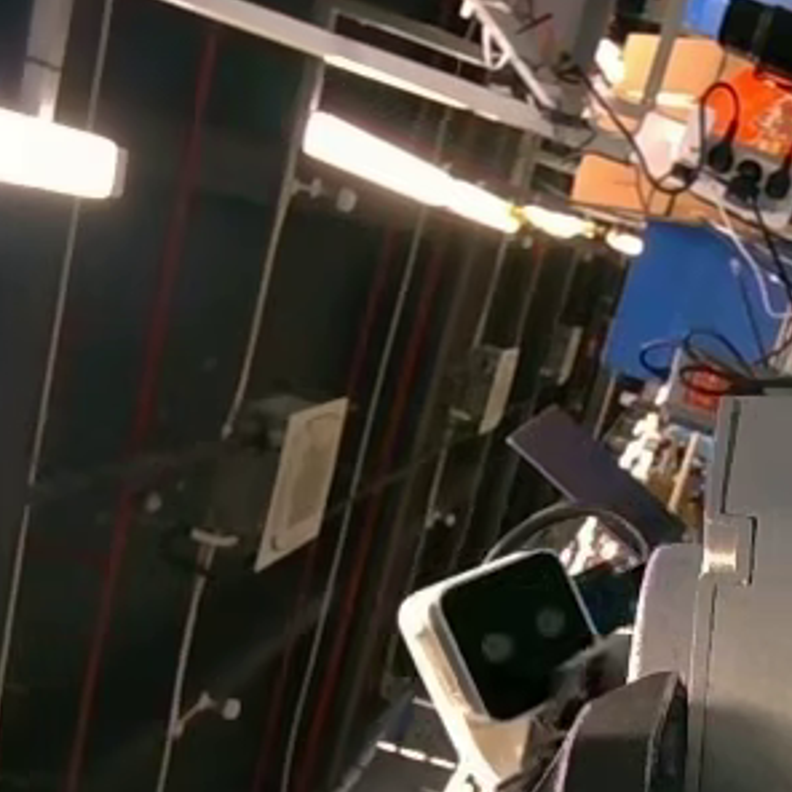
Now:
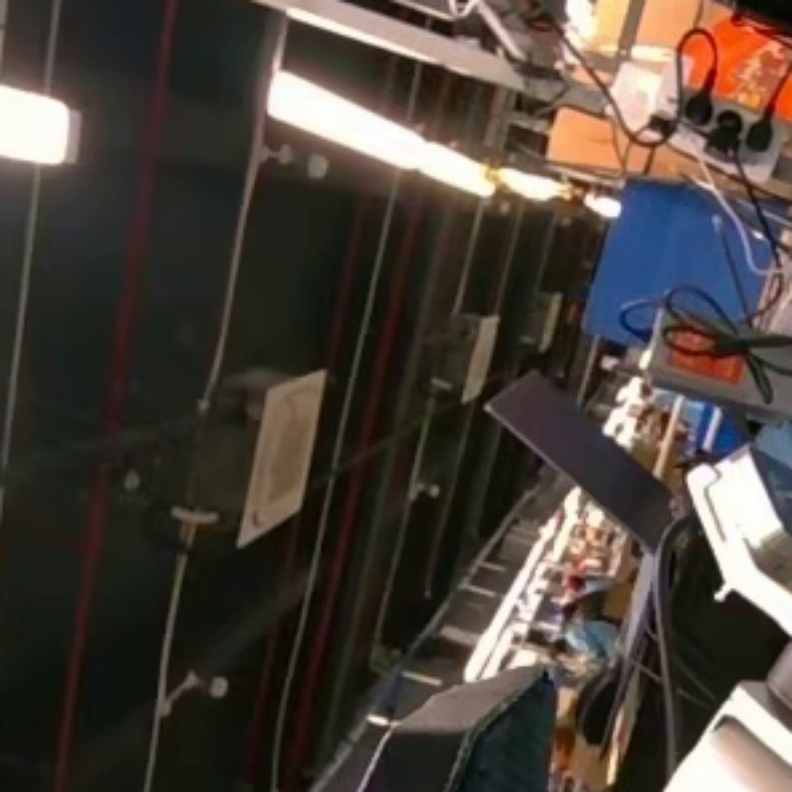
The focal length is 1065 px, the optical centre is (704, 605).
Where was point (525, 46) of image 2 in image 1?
[555, 96]
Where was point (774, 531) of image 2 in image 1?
moved
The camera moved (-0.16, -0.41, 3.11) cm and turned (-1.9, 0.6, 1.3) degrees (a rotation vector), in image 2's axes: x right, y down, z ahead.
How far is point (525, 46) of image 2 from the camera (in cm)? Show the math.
Same point in image 1: (555, 96)
Lens distortion: too large to triangulate
Depth by eye ≈ 109.1 cm
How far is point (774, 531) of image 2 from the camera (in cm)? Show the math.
Same point in image 1: it moved, so can't triangulate
Depth by eye ≈ 32.5 cm
